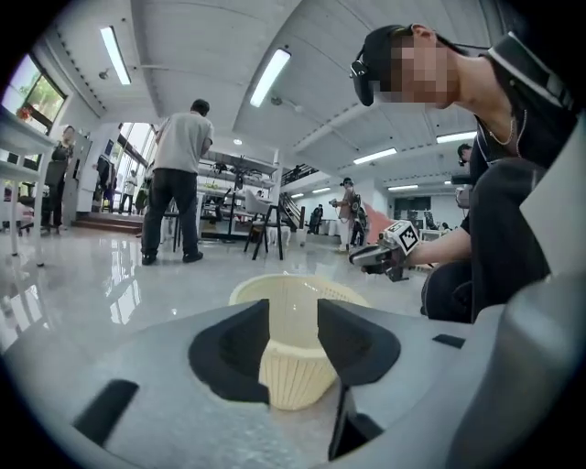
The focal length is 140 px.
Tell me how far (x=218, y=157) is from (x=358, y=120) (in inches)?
128.04

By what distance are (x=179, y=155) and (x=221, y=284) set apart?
1.116m

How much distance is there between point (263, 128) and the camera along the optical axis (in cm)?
310.4

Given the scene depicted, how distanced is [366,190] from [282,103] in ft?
14.534

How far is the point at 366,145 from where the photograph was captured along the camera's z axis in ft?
10.332

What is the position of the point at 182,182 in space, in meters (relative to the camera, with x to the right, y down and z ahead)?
(-0.937, -0.426, 0.973)

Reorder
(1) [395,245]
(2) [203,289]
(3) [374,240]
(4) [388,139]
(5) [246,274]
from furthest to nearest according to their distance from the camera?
(4) [388,139] > (3) [374,240] > (5) [246,274] > (2) [203,289] > (1) [395,245]

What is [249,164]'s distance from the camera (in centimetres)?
307.9

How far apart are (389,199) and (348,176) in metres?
2.399

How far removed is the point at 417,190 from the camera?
15.536ft

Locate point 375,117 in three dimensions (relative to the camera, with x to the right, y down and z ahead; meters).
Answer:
(1.777, -2.420, 2.148)

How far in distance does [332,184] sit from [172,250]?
5716mm

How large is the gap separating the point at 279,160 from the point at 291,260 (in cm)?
320.9

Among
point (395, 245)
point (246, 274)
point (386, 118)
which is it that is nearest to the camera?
point (395, 245)

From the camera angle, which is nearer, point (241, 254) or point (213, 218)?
point (241, 254)

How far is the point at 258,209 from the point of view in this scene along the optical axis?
59.27 inches

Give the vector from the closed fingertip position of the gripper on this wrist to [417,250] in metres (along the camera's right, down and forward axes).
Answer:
(0.335, -0.003, 0.187)

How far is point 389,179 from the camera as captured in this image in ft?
15.772

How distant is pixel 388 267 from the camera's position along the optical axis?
0.324m

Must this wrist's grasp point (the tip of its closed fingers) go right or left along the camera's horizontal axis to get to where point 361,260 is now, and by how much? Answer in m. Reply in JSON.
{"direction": "right", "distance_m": 0.172}

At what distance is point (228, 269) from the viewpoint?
1.082 metres

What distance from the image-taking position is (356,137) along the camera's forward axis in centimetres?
297.4

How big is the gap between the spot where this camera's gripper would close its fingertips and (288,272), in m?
1.158

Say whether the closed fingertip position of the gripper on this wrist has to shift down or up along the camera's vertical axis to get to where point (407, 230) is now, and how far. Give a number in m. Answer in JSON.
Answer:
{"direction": "up", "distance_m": 0.058}

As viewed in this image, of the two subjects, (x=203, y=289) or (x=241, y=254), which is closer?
(x=203, y=289)

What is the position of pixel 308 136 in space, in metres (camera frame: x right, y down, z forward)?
(0.446, -2.577, 3.294)

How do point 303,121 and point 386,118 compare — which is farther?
point 303,121
